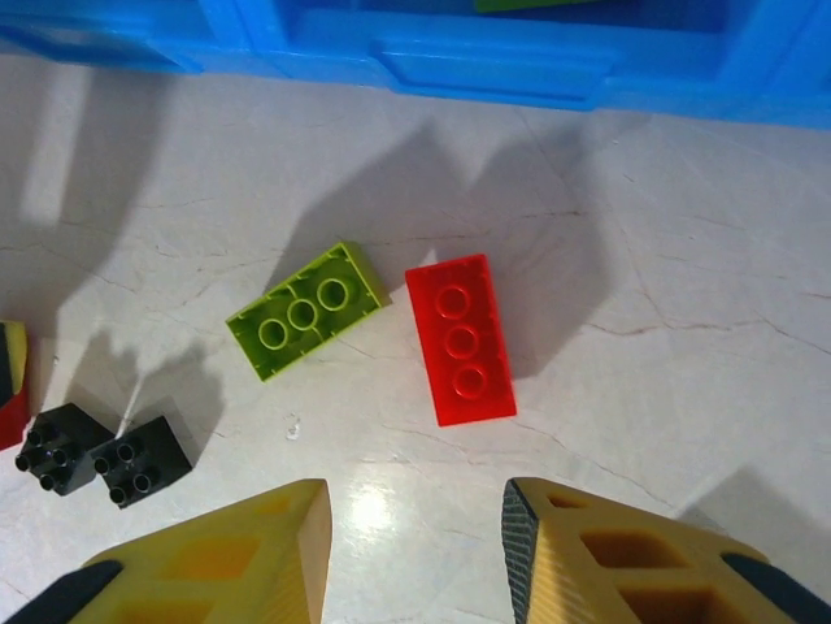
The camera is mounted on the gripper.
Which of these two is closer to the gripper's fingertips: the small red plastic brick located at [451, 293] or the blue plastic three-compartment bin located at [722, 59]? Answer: the small red plastic brick
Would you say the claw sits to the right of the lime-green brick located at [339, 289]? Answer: yes
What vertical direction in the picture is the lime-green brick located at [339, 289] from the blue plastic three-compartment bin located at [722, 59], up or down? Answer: down
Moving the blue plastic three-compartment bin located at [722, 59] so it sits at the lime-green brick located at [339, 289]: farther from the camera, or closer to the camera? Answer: farther
